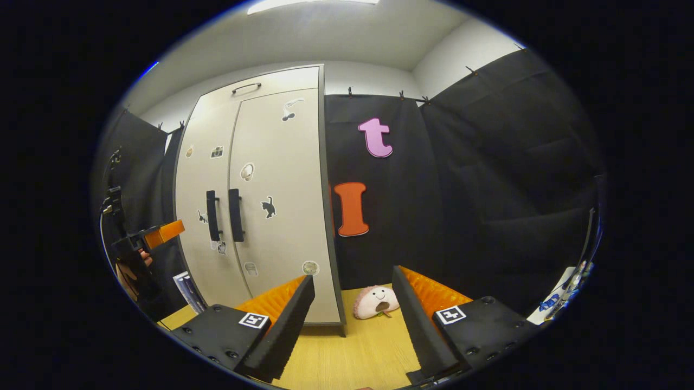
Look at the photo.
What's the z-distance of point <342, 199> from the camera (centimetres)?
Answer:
About 92.1 centimetres
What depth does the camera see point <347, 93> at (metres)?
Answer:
About 0.961 metres
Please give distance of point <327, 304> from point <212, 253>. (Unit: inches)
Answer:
About 14.7 inches
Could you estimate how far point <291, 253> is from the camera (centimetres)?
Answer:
About 39.2 centimetres
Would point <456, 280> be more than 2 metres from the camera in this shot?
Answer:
No
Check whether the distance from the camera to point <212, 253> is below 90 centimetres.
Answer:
Yes
